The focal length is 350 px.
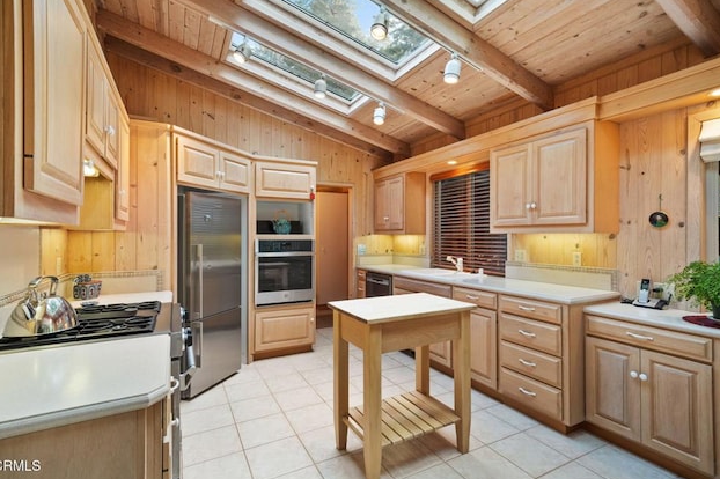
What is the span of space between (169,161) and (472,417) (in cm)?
310

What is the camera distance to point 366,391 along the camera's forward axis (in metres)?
1.82

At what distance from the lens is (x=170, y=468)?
1.38m

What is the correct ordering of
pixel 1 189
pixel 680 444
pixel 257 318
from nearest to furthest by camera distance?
pixel 1 189 → pixel 680 444 → pixel 257 318

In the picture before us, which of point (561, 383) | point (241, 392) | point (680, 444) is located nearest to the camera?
point (680, 444)

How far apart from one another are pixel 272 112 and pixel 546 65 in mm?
2981

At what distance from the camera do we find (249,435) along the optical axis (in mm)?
2307

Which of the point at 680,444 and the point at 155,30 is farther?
the point at 155,30

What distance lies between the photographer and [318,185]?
468 cm

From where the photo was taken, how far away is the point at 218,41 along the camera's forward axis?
3.23 meters

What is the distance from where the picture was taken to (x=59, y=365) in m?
1.21

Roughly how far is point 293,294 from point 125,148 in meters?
2.08

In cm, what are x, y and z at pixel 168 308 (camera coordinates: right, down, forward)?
(-124, 45, 225)

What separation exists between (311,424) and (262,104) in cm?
352

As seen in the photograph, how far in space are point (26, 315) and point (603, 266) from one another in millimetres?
3486

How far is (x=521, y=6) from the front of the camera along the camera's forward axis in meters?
2.19

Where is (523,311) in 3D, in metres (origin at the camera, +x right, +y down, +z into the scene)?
(1.21, 0.54, 2.55)

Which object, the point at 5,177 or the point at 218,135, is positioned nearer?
the point at 5,177

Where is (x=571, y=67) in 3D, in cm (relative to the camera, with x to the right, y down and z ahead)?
(163, -132, 266)

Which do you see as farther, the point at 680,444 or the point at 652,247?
the point at 652,247

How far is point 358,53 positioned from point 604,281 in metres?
2.78

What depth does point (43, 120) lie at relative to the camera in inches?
39.6

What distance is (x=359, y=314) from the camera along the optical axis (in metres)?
1.90
